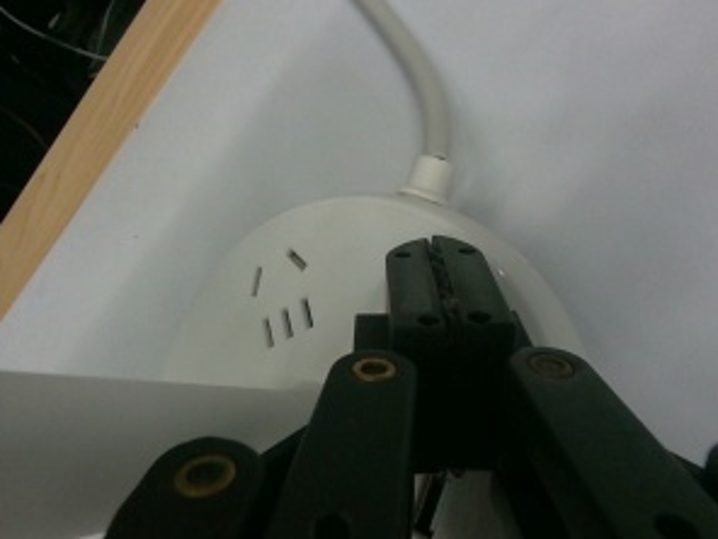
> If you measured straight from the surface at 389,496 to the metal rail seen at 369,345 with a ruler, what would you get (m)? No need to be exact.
I don't see any metal rail in this image.
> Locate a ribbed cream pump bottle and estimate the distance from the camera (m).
I can't see the ribbed cream pump bottle here.
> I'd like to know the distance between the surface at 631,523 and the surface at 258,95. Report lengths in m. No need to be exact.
0.19 m
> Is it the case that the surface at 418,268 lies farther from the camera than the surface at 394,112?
no
